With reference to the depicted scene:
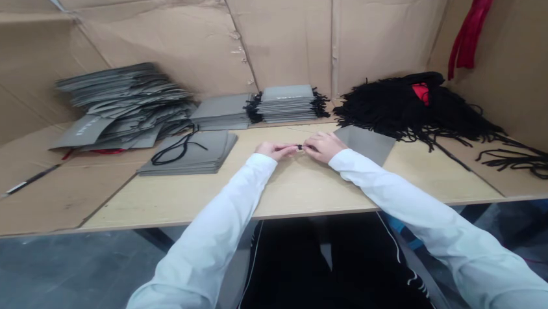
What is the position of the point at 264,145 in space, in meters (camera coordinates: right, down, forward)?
(-0.017, -0.024, 0.413)

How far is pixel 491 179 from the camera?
33.0 centimetres

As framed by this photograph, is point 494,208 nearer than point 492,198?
No

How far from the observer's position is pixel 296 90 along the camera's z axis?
2.324 ft

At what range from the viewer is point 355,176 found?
1.161ft

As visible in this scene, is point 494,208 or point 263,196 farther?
point 494,208

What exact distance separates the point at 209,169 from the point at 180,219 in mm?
136

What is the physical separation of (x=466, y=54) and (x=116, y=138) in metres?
0.94

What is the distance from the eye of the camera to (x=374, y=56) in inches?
23.39

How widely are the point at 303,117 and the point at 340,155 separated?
1.002 feet

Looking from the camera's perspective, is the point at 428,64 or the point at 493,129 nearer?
the point at 493,129

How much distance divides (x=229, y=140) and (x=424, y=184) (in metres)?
0.46

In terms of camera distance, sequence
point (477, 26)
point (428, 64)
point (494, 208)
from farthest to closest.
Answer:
point (494, 208) → point (428, 64) → point (477, 26)

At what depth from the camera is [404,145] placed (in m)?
0.45

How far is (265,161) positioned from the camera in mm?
400

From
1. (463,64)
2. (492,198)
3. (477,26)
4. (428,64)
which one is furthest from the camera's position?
(428,64)

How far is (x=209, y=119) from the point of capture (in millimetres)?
634

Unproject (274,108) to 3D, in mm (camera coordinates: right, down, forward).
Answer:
(1, -190, 618)

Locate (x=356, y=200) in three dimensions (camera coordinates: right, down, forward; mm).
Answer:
(140, 102, 350)

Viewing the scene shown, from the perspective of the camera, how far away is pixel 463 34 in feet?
1.28

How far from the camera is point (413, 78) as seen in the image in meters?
0.53

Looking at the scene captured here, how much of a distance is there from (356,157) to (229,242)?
0.871 ft

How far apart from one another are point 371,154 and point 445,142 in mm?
187
